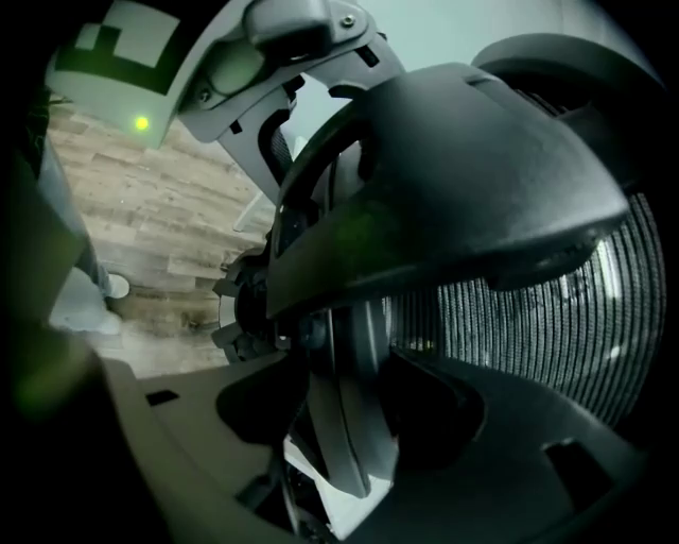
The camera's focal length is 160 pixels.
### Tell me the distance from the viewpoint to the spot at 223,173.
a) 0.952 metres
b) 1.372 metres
a)

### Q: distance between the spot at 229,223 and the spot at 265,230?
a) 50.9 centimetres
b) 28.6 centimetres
b)

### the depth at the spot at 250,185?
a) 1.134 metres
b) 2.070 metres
a)

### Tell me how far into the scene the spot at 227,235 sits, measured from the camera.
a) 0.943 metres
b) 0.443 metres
a)

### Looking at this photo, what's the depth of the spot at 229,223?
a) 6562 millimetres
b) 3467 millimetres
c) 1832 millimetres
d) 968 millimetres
d)

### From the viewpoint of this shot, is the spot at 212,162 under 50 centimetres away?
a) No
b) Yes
a)

